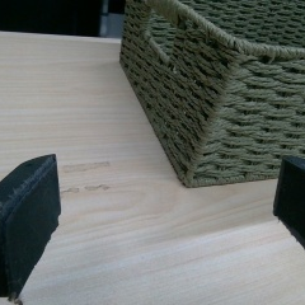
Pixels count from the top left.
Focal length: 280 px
The pale wood-grain counter seen at (3, 107) vs the point at (5, 220): how much deeper into the scene is the first? (Unit: millimetres)
Answer: 215 mm.
The point at (30, 85) vs the point at (264, 239): how much deeper into the scene is the first? (Unit: millimetres)
Answer: 99 mm.
The point at (224, 20) vs the point at (230, 203): how much deeper into the scene is the first? (Unit: millimetres)
Answer: 197 mm.
The point at (219, 166) vs the point at (52, 271): how much deeper into the scene is the first? (Unit: millimetres)
Answer: 70 mm.
